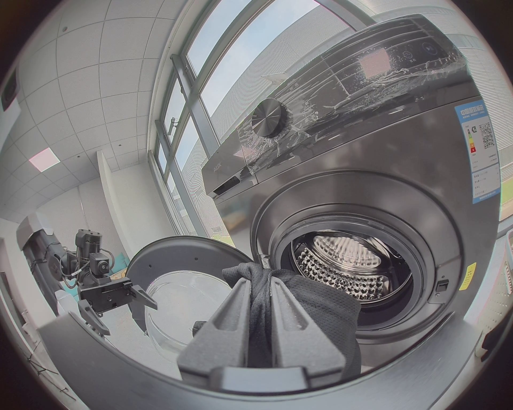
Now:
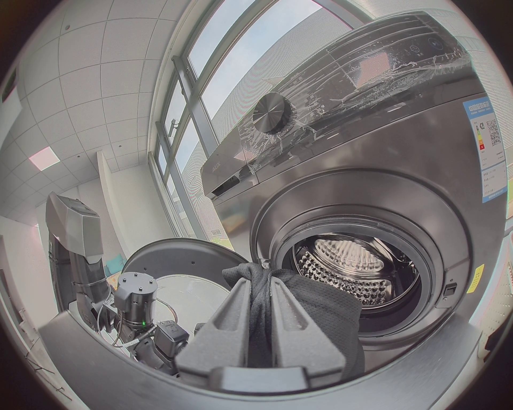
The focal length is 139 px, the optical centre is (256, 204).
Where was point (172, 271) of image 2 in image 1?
[176, 267]
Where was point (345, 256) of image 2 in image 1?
[344, 253]
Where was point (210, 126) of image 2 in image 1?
[209, 123]
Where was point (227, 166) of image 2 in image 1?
[227, 166]
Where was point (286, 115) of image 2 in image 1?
[282, 120]
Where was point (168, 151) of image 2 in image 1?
[168, 149]
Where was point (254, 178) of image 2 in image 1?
[253, 178]
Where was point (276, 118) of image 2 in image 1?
[274, 122]
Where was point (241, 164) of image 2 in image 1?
[241, 165]
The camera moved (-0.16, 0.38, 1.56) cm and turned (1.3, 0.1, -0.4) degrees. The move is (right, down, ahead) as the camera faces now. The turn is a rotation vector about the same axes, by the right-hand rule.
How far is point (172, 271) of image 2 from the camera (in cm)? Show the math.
Same point in image 1: (176, 267)
Lens distortion: too large to triangulate
Estimated depth ≈ 27.8 cm
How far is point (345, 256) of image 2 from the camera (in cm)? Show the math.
Same point in image 1: (344, 253)
Lens distortion: too large to triangulate
Estimated depth ≈ 45.3 cm
